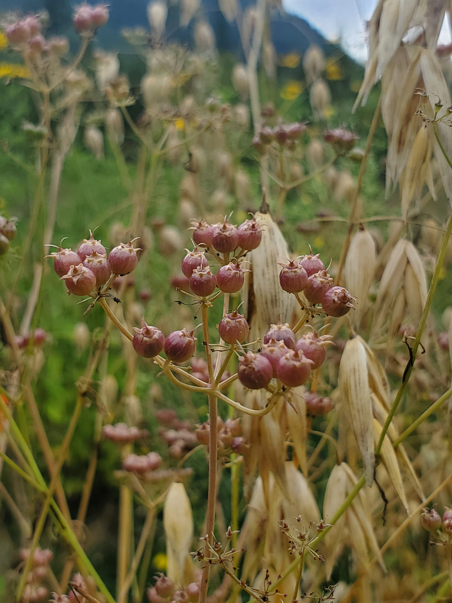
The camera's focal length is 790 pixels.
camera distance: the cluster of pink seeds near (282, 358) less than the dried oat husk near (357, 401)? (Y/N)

Y

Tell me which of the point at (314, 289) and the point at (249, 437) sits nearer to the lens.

the point at (314, 289)

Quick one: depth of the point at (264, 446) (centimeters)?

about 12.4 cm

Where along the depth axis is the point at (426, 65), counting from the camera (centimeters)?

about 12.8 cm

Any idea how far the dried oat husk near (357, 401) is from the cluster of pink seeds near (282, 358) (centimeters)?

about 2.7 cm

